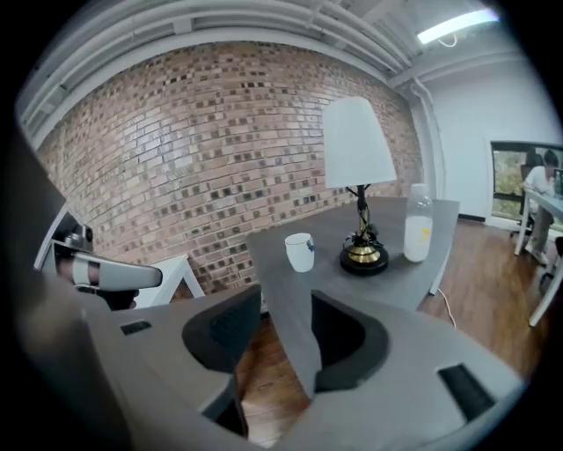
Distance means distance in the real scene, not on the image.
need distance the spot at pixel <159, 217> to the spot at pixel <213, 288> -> Roughly 0.576 m.
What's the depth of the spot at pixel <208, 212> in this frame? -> Roughly 0.726 m.
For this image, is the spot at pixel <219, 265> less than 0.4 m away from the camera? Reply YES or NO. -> NO.
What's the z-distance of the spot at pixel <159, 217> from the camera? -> Roughly 0.621 m.
